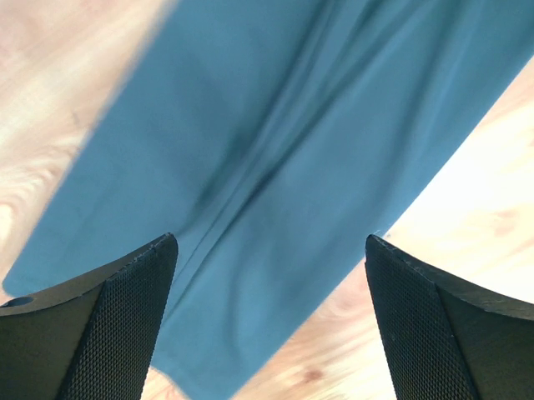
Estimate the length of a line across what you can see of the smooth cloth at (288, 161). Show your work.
Physical size ~ 20.7 cm
Edge pixels: (149, 48), (377, 233)
Size in pixels = sqrt((377 - 149)**2 + (233 - 48)**2) = 294 px
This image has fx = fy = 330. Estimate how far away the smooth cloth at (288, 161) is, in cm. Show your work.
Distance from the camera = focal length * physical size / size in pixels = 330 * 20.7 / 294 = 23.2 cm
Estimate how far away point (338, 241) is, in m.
0.250
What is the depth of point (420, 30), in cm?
20.7
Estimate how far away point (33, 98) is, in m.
0.221
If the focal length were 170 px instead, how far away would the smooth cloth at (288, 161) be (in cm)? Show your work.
Distance from the camera = focal length * physical size / size in pixels = 170 * 20.7 / 294 = 12.0 cm
